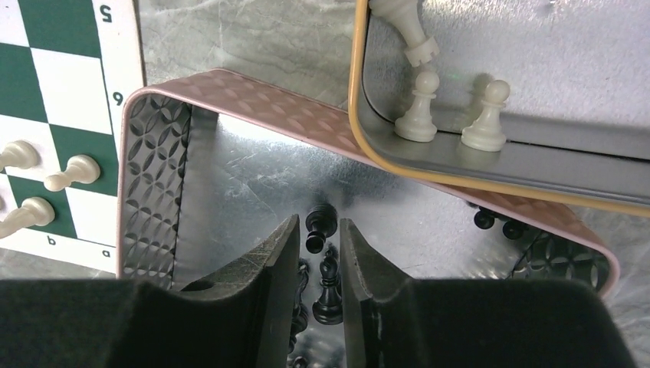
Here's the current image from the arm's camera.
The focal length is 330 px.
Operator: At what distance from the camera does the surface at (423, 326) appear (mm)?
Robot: The depth is 31 mm.
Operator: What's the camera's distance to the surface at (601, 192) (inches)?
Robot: Somewhere near 3.6 in.
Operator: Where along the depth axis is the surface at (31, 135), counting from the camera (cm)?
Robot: That's 17.6 cm.
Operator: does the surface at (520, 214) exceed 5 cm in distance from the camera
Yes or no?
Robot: yes
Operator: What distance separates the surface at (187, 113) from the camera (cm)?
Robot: The depth is 15.2 cm.
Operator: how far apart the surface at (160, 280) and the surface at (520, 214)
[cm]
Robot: Just about 18.2 cm.
